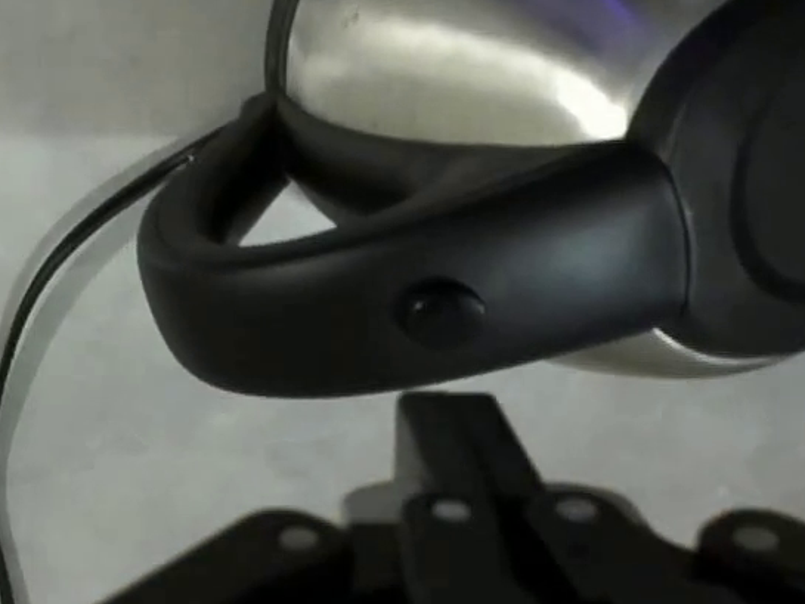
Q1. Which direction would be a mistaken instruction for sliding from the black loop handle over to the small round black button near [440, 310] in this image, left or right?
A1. left

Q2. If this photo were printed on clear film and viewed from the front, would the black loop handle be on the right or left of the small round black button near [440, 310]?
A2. left

